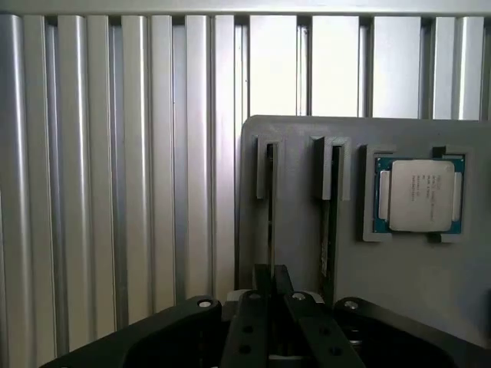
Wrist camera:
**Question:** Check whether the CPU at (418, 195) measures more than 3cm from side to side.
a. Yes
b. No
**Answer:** a

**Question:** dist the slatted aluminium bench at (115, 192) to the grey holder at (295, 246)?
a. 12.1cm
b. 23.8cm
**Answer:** a

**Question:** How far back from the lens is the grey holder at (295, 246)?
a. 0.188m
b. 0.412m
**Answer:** a

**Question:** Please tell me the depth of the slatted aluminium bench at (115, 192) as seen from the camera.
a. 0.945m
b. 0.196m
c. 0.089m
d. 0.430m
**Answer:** b

